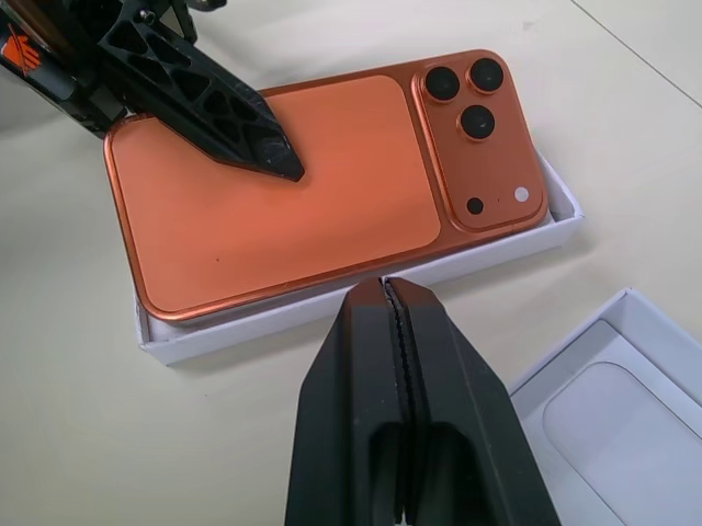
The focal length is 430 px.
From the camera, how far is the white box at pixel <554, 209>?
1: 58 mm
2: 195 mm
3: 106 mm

2: 195 mm

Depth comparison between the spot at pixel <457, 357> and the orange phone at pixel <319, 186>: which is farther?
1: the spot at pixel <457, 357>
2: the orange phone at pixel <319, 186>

2: the orange phone at pixel <319, 186>

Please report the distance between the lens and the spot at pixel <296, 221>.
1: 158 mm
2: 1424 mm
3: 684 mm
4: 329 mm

1: 158 mm

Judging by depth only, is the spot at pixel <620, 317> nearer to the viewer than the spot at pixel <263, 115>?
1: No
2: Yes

1: No

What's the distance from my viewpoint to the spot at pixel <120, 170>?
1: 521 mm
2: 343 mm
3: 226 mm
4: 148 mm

4: 148 mm

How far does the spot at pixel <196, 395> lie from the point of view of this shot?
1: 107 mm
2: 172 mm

2: 172 mm

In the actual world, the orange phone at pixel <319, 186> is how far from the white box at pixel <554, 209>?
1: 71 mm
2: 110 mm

2: 110 mm

